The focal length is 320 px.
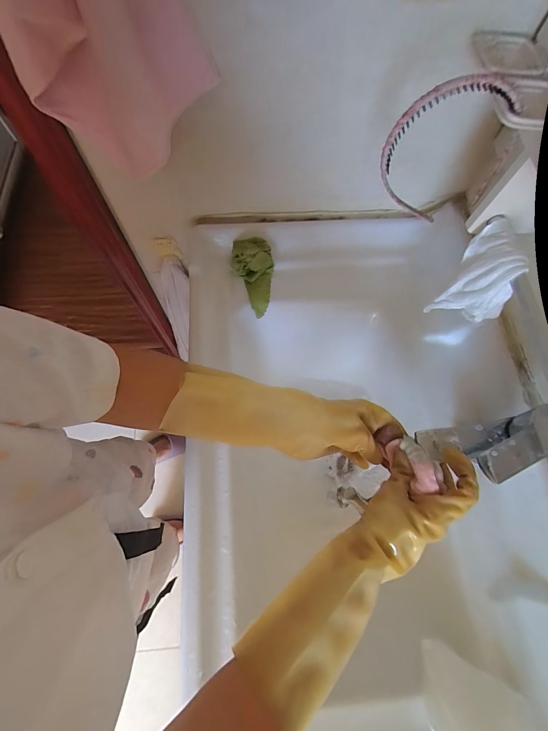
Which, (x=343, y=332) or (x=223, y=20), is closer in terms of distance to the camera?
(x=223, y=20)

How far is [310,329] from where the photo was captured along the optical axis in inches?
23.02

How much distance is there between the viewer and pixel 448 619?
16.34 inches

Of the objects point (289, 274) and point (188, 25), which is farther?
point (289, 274)

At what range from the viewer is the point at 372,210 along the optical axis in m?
0.560

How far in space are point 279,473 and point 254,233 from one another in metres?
0.429

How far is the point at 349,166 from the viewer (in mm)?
492

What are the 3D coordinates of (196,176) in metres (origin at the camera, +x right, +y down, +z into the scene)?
(-0.116, -0.280, 0.482)

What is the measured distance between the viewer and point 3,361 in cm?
19.4

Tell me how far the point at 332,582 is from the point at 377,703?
0.686ft

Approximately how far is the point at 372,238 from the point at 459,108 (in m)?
0.206

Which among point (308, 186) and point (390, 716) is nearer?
point (390, 716)

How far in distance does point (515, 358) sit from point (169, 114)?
530 millimetres

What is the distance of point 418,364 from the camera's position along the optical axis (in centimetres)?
55.1

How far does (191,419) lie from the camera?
30.7 cm

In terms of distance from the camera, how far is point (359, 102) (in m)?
0.406

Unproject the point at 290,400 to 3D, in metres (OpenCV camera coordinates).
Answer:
(0.016, 0.035, 0.325)

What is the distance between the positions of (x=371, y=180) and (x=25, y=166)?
1.539m

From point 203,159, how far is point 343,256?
10.84 inches

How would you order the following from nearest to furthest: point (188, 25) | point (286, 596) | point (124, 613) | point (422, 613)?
point (124, 613) → point (286, 596) → point (188, 25) → point (422, 613)

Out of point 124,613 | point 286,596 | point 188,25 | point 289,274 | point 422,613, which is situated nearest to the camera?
point 124,613

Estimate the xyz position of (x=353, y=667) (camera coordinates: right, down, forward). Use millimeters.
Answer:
(98, 369, 398)

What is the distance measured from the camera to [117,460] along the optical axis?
593 mm
